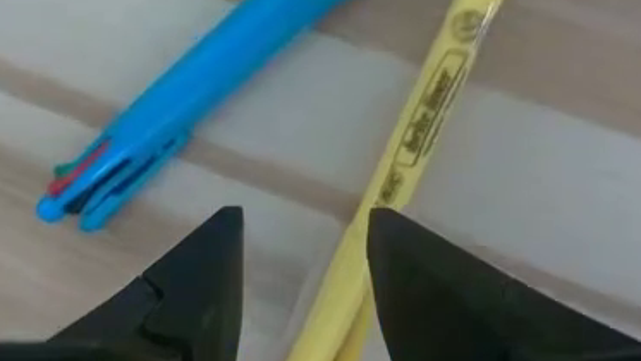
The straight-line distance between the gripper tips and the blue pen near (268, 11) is 5 centimeters.
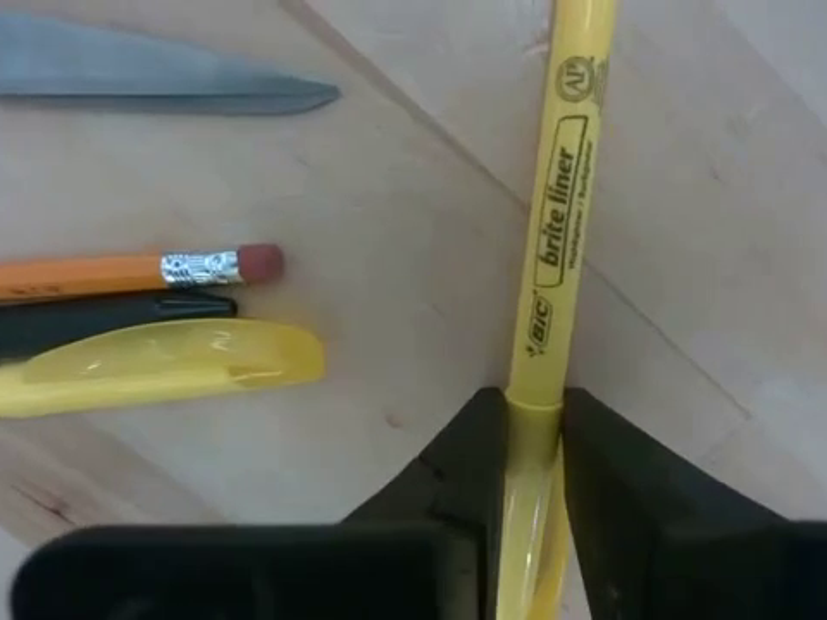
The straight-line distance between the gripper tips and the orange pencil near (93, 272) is 8 centimeters.
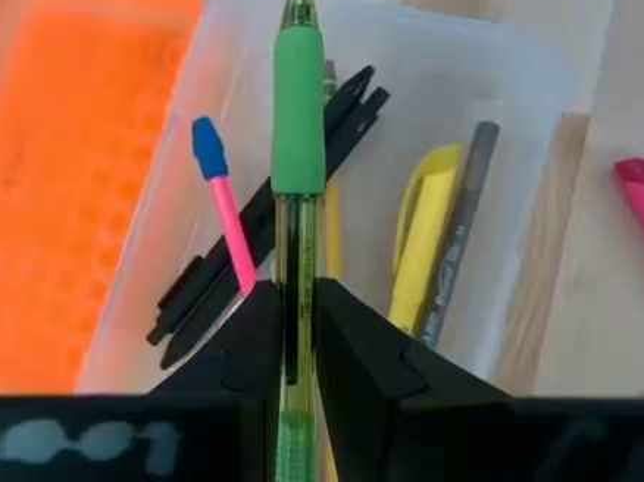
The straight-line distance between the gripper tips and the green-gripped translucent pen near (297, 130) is 4 centimeters.
